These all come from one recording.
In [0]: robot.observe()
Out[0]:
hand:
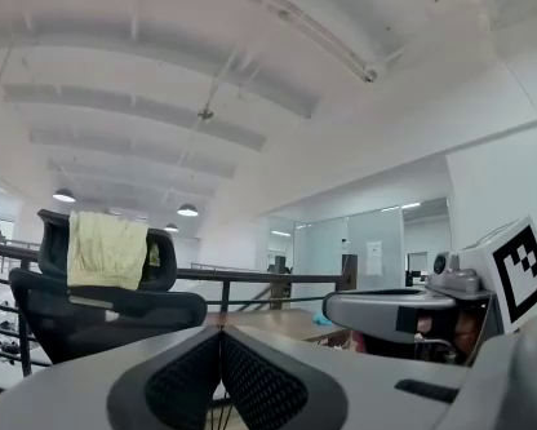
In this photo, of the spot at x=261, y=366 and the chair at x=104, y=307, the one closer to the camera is the spot at x=261, y=366.
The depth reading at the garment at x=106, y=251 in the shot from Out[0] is 21 centimeters.
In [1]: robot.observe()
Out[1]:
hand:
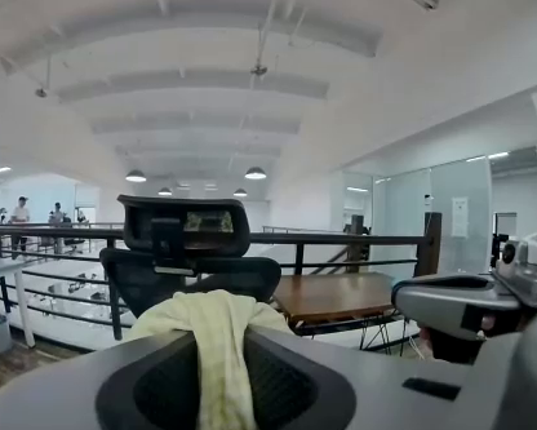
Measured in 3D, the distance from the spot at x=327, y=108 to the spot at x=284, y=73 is 114 centimeters.
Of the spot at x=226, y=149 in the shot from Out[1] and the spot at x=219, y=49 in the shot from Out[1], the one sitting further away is the spot at x=226, y=149 in the shot from Out[1].
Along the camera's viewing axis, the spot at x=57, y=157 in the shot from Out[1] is 233 centimeters out.
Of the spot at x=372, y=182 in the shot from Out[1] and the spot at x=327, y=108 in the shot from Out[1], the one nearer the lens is the spot at x=327, y=108 in the shot from Out[1].
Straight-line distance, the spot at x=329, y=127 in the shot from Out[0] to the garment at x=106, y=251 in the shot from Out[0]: 322 centimeters.
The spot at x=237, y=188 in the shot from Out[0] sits 469 centimeters from the camera.
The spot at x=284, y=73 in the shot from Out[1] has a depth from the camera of 289 centimeters.
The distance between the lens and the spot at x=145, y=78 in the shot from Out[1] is 249 centimeters.
